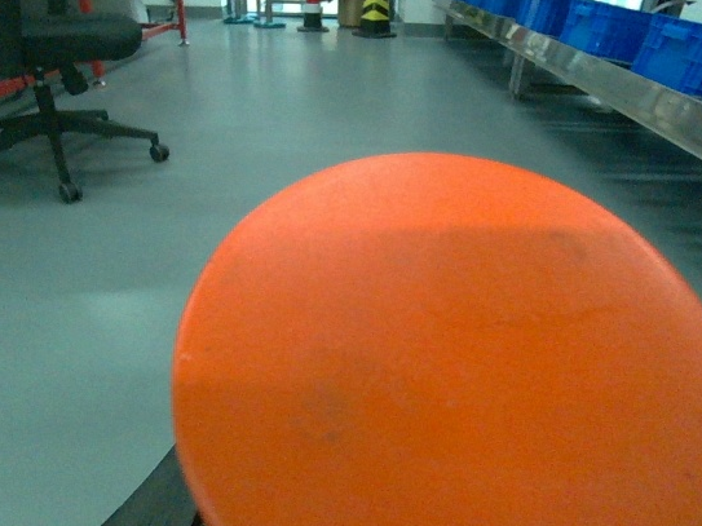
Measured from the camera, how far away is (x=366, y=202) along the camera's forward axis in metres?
0.087

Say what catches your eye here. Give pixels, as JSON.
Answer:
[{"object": "big round orange disc", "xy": [458, 365]}]

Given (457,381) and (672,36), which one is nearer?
(457,381)

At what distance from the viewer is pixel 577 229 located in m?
0.085

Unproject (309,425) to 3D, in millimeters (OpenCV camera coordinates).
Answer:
(-5, 21, 66)

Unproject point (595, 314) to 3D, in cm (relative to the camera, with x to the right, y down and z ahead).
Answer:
(3.5, 0.7, 7.5)

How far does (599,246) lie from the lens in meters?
0.082

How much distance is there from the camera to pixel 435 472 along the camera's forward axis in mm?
63

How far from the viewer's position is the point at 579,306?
2.99 inches

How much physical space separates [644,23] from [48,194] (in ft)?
5.980

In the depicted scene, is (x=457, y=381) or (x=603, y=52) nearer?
(x=457, y=381)

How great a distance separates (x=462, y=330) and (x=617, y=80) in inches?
64.61

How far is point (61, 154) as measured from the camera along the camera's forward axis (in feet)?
4.923

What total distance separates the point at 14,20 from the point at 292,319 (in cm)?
158.5

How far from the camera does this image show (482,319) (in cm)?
7.3

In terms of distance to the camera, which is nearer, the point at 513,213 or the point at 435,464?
the point at 435,464

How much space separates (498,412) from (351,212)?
0.038m

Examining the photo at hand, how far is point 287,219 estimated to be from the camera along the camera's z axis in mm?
85
